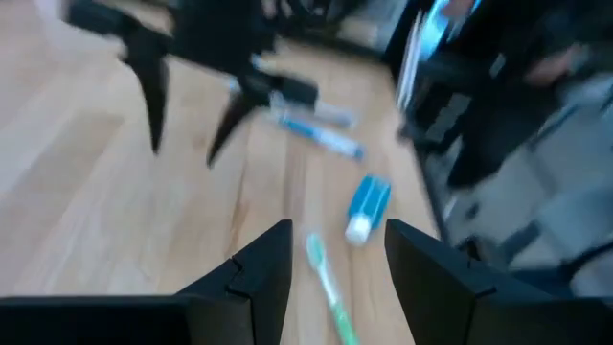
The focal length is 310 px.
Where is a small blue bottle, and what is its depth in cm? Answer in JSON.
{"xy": [371, 197], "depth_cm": 34.1}
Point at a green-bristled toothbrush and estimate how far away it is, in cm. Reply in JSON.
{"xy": [316, 250], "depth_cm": 29.5}
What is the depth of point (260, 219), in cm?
31.0
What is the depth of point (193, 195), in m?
0.308
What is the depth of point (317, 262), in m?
0.290
